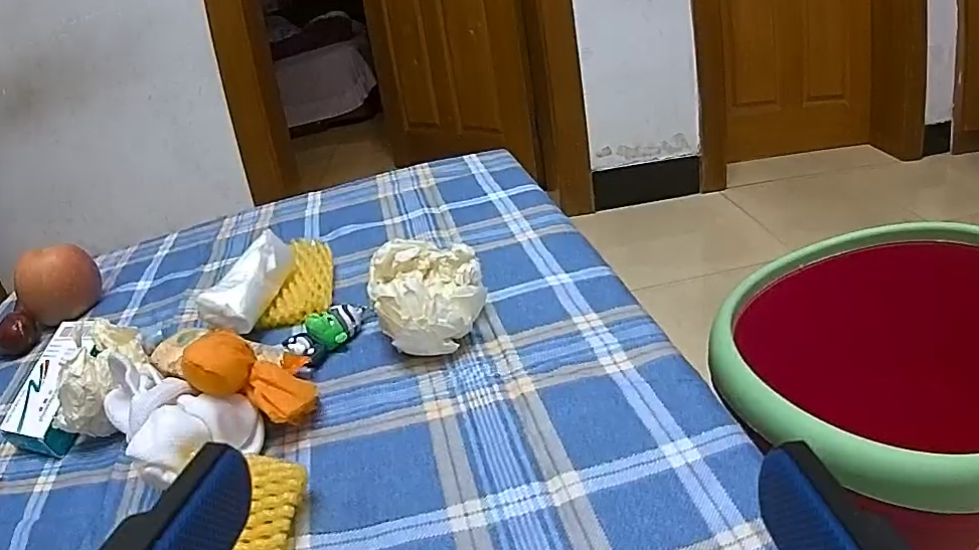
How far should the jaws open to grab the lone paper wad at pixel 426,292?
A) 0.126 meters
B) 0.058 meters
B)
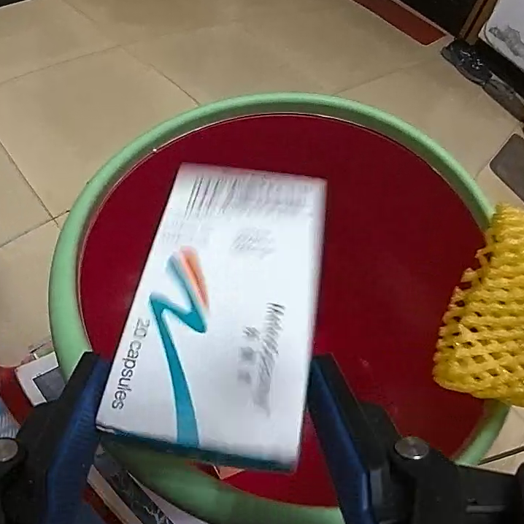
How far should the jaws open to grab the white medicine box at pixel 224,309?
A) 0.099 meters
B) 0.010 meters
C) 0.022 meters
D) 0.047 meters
D)
